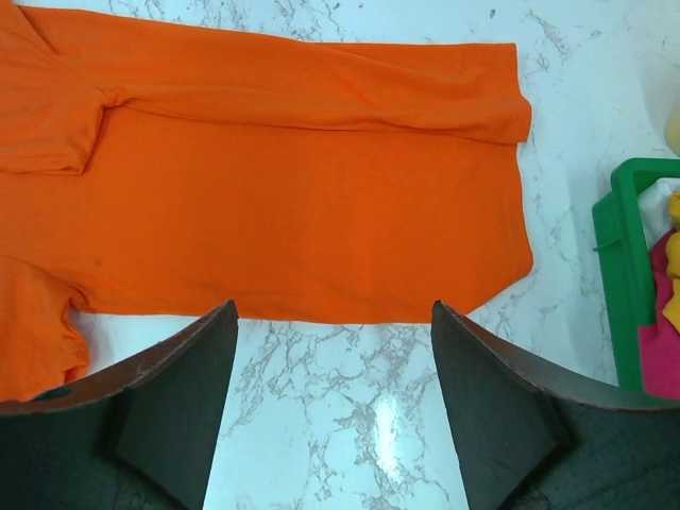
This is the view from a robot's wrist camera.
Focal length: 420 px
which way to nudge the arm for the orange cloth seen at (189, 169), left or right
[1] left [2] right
1
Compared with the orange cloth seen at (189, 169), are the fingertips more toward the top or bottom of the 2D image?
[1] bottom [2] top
1
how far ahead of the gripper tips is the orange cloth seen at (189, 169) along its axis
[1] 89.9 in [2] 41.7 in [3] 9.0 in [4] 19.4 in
3
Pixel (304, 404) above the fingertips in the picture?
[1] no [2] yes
1
